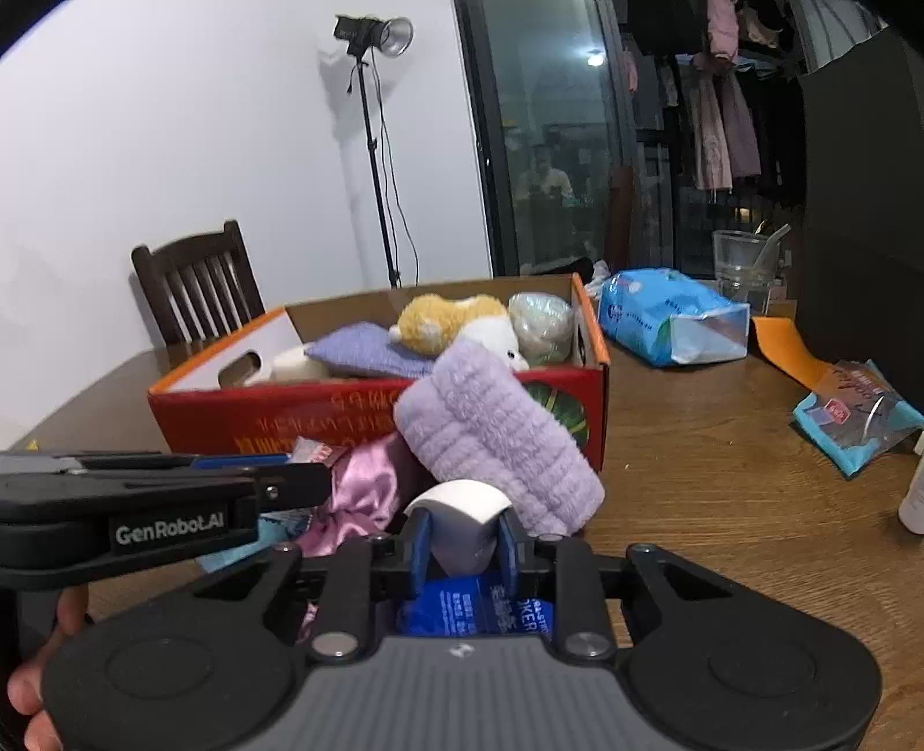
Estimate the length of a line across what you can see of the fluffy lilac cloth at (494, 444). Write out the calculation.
Real size ≈ 9.4 cm
Edge pixels: (425, 375), (580, 530)
Size in pixels = √((580 − 425)² + (530 − 375)²) = 219 px
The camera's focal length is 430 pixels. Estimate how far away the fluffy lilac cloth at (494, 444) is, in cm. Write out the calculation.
Depth = focal length × real size / size in pixels = 430 × 9.4 / 219 = 18.5 cm
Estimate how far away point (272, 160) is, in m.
1.169
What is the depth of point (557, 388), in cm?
20.5
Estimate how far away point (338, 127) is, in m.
1.511
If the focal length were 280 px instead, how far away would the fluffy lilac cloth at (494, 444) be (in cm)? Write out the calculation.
Depth = focal length × real size / size in pixels = 280 × 9.4 / 219 = 12.0 cm
